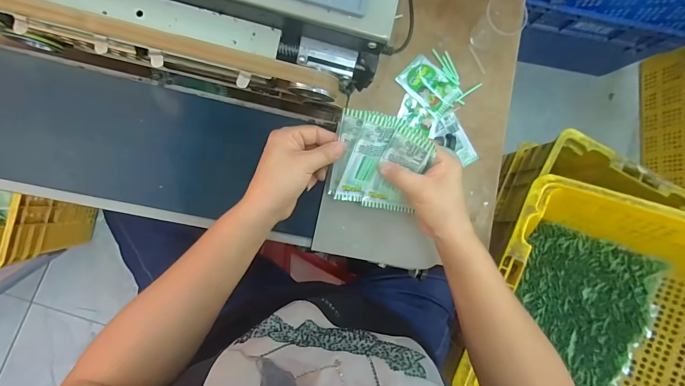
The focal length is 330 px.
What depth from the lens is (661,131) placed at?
110.6 centimetres

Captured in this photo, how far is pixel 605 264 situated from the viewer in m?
0.672

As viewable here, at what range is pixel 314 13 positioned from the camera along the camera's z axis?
271 millimetres

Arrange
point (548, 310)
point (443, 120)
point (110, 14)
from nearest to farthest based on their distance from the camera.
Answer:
point (110, 14)
point (443, 120)
point (548, 310)

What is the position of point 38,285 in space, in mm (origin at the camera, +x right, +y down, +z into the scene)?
(-867, 265, 955)

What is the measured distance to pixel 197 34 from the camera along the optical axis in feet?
0.951

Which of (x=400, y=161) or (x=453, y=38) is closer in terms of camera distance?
(x=400, y=161)

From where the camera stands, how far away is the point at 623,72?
3.655ft

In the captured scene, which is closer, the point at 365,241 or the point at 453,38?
the point at 365,241

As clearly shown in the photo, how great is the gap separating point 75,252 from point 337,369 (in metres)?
1.104

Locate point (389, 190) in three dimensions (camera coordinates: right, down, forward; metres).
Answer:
(0.053, -0.002, 0.372)

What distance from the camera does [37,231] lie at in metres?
0.739

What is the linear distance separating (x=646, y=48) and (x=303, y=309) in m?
1.215

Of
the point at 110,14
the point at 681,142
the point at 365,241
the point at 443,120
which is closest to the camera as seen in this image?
the point at 110,14

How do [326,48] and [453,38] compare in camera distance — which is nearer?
[326,48]

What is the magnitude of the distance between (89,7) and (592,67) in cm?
131.5

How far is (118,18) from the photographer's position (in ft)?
0.928

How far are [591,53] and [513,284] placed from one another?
89.3 centimetres

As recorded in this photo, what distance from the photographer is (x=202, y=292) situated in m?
0.297

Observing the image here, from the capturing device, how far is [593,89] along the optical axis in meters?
1.150

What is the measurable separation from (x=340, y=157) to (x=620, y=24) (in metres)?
0.969

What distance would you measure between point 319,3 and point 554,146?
0.602 m

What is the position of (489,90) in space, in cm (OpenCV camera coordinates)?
(26.4, -18.4, 60.1)
